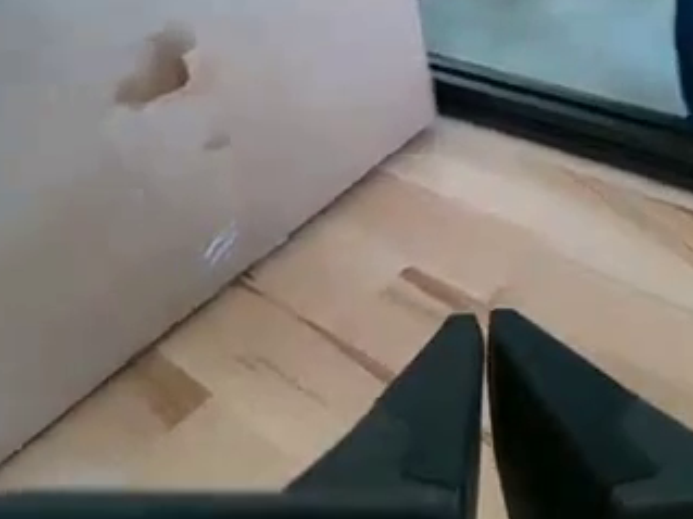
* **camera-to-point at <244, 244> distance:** 11.5 in
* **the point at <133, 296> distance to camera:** 10.3 in
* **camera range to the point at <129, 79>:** 9.0 in
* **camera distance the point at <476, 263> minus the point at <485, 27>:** -55.1 in
